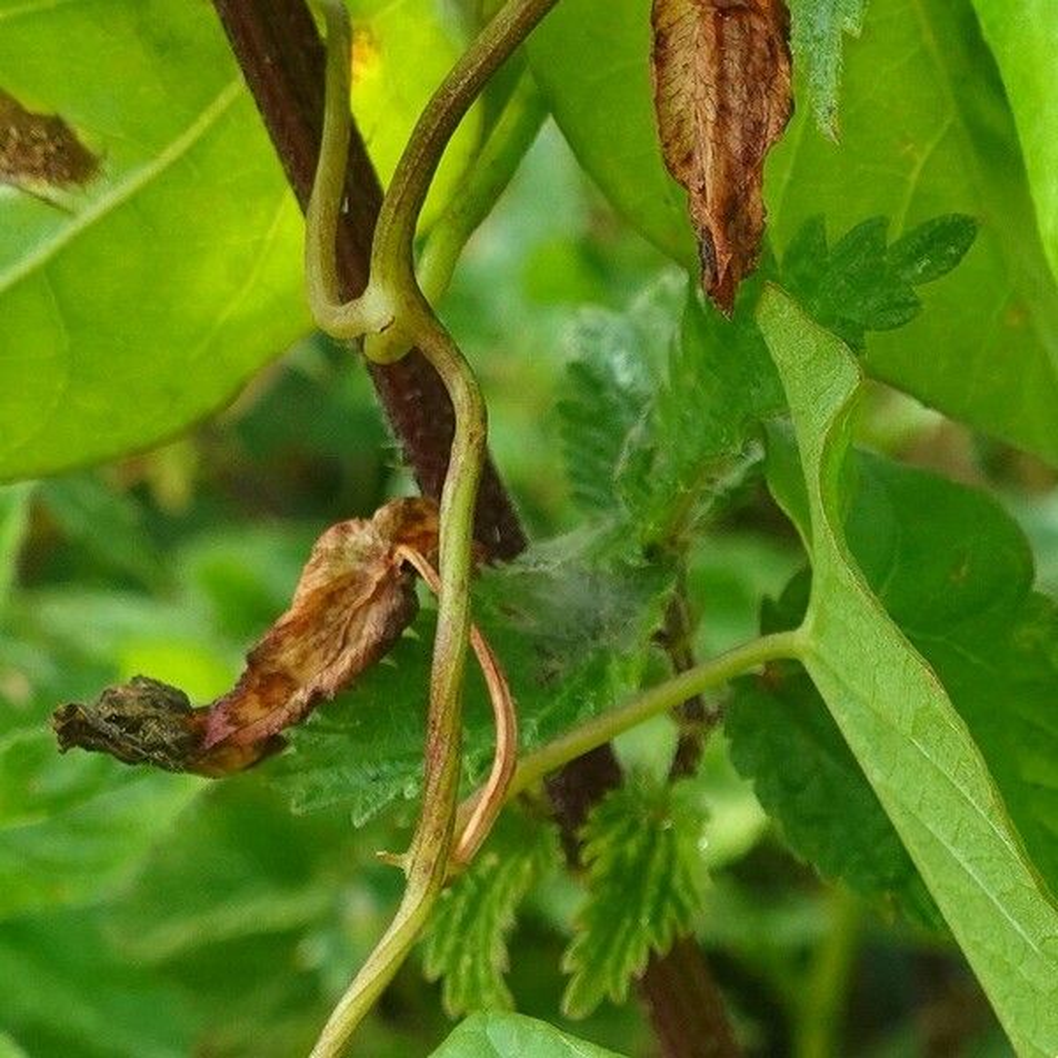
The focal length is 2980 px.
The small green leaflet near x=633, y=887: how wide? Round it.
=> about 1 centimeter
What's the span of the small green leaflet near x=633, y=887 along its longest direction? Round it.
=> about 2 centimeters
